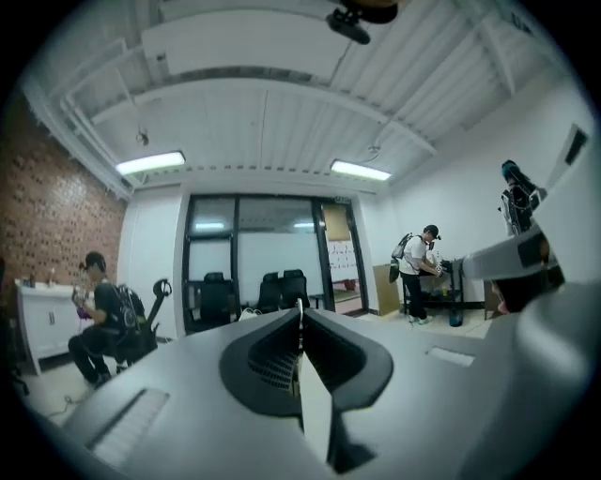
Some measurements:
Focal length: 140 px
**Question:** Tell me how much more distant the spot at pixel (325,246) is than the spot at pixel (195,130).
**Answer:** 1.47 m.

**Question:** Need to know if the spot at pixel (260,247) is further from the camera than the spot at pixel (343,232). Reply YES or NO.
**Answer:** NO.

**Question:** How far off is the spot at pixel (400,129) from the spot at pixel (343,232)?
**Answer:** 2.18 m.

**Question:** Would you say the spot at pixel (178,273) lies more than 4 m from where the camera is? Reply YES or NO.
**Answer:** NO.

